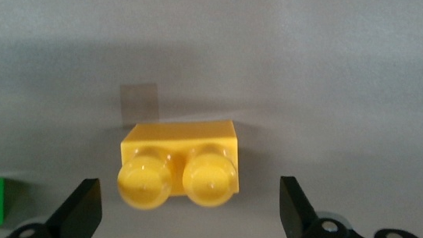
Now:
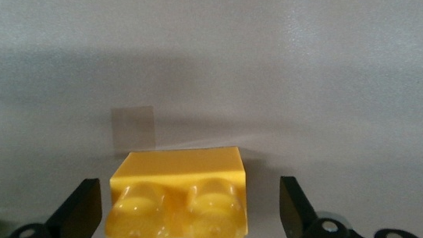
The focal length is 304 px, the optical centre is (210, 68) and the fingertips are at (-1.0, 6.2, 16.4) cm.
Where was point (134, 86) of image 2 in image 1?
[140, 65]
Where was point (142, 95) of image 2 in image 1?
[147, 74]
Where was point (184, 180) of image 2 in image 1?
[184, 145]
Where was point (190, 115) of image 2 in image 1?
[190, 92]
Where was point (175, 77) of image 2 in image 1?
[177, 58]
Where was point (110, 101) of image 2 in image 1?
[118, 79]
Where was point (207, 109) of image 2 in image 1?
[205, 87]
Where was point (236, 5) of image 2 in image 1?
out of view
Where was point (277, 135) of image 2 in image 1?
[267, 110]
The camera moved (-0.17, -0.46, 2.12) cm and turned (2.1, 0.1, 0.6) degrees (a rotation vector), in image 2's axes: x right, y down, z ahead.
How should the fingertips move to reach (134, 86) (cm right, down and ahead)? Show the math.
Same point in image 1: (140, 65)
Lens distortion: small
Corrected for the turn = (140, 65) rotated by (-2.1, -0.1, -0.6) degrees = (139, 77)
Disparity in y = 77 − 86 = -9 px, too small to triangulate
Estimated depth ≈ 17.3 cm
Right of the camera = (x − centre x) × depth / focal length = (134 − 210) × 17.3 / 304 = -4.3 cm
Down from the camera = (y − centre y) × depth / focal length = (86 − 68) × 17.3 / 304 = 1.0 cm
Offset = (right, down, depth) − fingertips = (-4.3, 1.0, 17.3) − (-1.0, 6.2, 16.4) = (-3.3, -5.2, 0.9) cm
Would the fingertips close on that exact spot? no
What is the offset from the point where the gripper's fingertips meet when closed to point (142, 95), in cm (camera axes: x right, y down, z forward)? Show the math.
Same point in image 1: (147, 74)
Lens distortion: small
Corrected for the turn = (147, 74) rotated by (-2.1, -0.1, -0.6) degrees = (146, 86)
Disparity in y = 86 − 95 = -9 px, too small to triangulate
Estimated depth ≈ 17.3 cm
Right of the camera = (x − centre x) × depth / focal length = (142 − 210) × 17.3 / 304 = -3.9 cm
Down from the camera = (y − centre y) × depth / focal length = (95 − 68) × 17.3 / 304 = 1.5 cm
Offset = (right, down, depth) − fingertips = (-3.9, 1.5, 17.3) − (-1.0, 6.2, 16.4) = (-2.9, -4.7, 0.9) cm
Would the fingertips close on that exact spot? no
